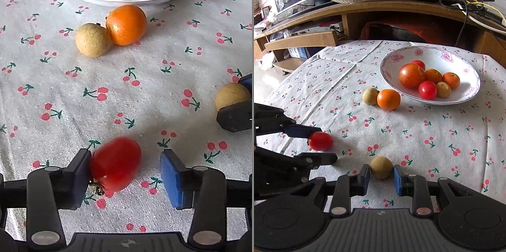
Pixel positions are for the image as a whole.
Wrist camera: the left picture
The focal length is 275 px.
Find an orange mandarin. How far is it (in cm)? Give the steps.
Position in the image: (127, 25)
Endpoints: (109, 33), (145, 15)
Span in pixels = √((145 - 109)² + (33 - 15)²) = 40 px
Actual span ≈ 3.1 cm
Depth = focal length · actual span / span in pixels = 275 · 3.1 / 40 = 21.3 cm
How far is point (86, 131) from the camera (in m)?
0.176
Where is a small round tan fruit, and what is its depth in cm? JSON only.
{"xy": [229, 95], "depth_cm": 16.9}
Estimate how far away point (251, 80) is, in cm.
17.2
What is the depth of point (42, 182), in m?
0.085
